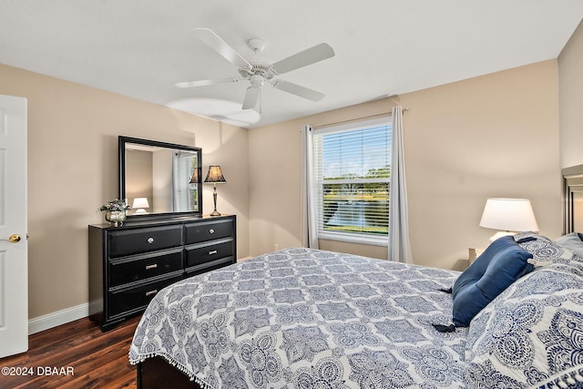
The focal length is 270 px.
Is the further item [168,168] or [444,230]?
[168,168]

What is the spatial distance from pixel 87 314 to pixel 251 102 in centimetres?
289

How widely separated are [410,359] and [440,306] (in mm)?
585

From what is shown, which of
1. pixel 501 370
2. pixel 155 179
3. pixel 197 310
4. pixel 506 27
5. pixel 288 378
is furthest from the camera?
pixel 155 179

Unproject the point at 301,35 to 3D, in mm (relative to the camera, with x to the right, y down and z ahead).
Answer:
(72, -1194, 2010)

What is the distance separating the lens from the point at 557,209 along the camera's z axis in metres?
2.40

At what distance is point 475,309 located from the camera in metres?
1.20

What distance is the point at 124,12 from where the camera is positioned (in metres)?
1.76

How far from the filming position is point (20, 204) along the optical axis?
7.32ft

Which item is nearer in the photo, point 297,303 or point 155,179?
point 297,303

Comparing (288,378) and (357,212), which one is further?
(357,212)

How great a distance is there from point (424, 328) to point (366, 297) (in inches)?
16.0

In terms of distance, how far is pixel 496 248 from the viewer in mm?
1451

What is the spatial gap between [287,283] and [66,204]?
258 cm

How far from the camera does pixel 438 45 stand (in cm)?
217

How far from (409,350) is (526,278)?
0.54 meters

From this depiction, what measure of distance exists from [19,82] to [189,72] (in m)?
1.58

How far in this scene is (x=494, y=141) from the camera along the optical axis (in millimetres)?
2674

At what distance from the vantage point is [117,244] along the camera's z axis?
2684mm

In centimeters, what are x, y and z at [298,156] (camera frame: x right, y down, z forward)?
(11, -60, 418)

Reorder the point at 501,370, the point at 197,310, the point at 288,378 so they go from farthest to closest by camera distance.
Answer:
the point at 197,310 > the point at 288,378 > the point at 501,370

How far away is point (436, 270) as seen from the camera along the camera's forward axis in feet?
6.88

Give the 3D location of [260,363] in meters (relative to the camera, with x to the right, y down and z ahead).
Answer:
(-0.13, 0.72, 1.14)
